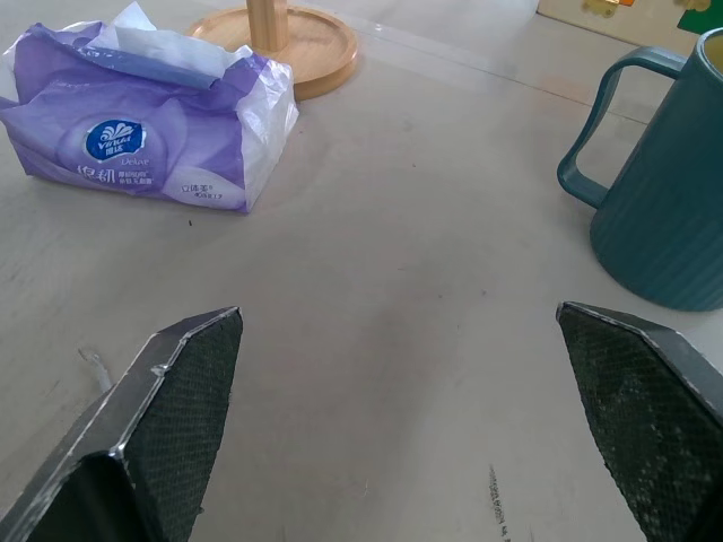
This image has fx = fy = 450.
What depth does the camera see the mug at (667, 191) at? 17.3 cm.
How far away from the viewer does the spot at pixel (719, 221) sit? 16.3 cm.
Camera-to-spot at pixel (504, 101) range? 29.2 cm.
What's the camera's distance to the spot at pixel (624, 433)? 7.7 cm.
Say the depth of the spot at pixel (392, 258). 20.1 cm.
